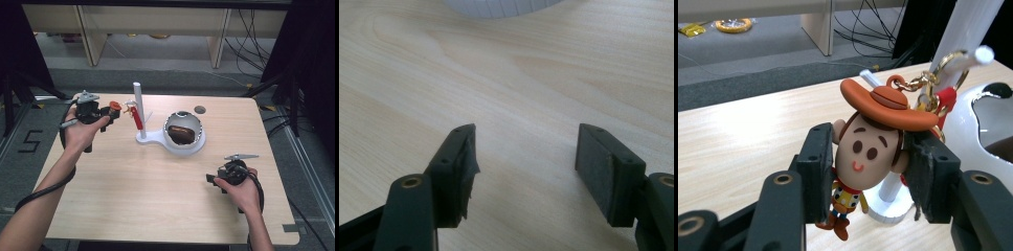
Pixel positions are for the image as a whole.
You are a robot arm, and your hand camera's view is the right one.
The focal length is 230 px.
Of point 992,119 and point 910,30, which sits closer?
point 992,119

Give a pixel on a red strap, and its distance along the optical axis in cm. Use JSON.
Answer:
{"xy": [944, 100], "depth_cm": 12.9}

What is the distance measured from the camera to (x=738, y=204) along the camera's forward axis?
249 mm

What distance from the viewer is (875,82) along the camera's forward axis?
163mm

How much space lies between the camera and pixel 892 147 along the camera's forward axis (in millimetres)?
89

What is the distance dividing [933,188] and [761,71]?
150.4cm

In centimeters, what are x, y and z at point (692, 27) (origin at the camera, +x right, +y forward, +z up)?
(-109.9, 163.7, 70.2)

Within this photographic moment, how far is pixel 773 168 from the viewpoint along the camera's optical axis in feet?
0.931

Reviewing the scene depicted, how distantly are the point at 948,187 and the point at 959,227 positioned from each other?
12 millimetres

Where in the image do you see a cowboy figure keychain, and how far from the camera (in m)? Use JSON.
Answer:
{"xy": [865, 151], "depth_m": 0.087}

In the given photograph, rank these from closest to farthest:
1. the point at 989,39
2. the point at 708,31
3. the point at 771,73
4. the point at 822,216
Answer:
the point at 822,216
the point at 989,39
the point at 771,73
the point at 708,31

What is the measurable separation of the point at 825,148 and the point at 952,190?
4.5 centimetres

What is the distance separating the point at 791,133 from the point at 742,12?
3.894 ft

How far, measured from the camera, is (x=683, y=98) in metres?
1.195

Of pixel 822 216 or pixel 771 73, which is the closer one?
pixel 822 216

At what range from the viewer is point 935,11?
119.4cm

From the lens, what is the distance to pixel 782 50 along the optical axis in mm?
1620

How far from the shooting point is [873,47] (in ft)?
5.933

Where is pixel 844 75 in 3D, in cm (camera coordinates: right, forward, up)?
(-0.3, 154.2, 33.7)
